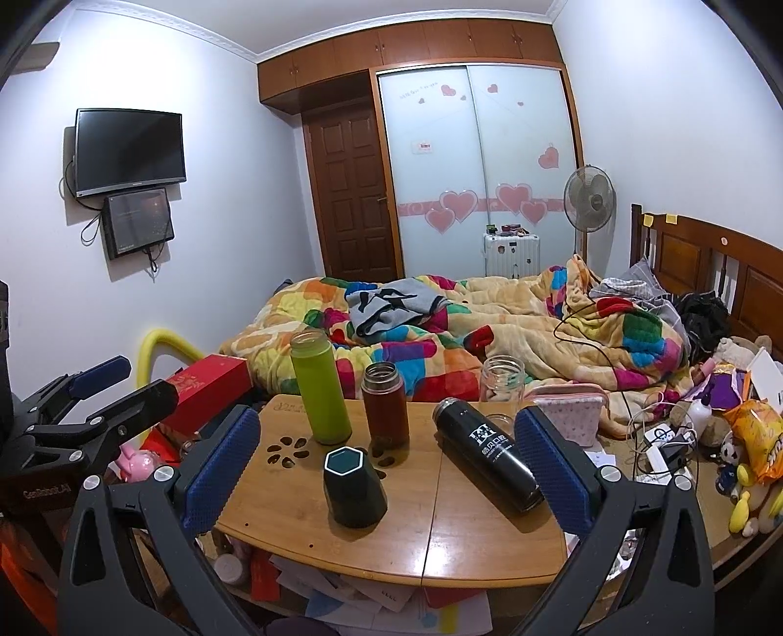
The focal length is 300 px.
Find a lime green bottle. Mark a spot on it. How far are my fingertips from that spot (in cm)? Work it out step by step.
Where the fingertips would meet: at (387, 408), depth ≈ 12.9 cm
Lime green bottle: at (319, 389), depth ≈ 42.2 cm
Forward = object depth − fingertip depth = 42.2 − 12.9 = 29.3 cm
Right of the fingertips ≈ -9.5 cm
Down from the fingertips ≈ 5.7 cm
Straight-line distance = √(forward² + right² + down²) = √(29.3² + (-9.5)² + 5.7²) = 31.3 cm
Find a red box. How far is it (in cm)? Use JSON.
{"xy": [216, 380], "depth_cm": 68.0}
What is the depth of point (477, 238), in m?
2.223
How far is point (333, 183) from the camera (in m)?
2.828
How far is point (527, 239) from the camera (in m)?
1.726
